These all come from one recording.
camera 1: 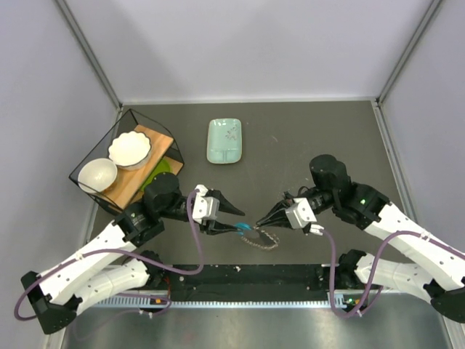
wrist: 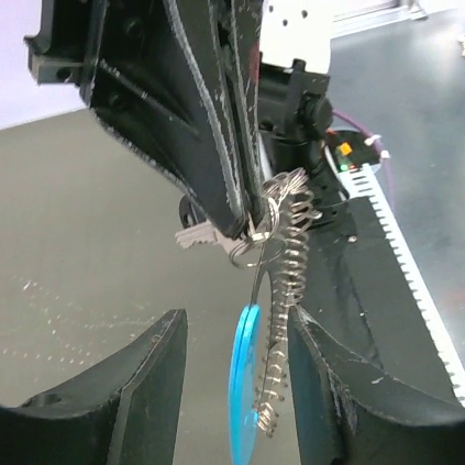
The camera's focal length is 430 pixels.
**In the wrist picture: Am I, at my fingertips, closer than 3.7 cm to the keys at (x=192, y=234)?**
No

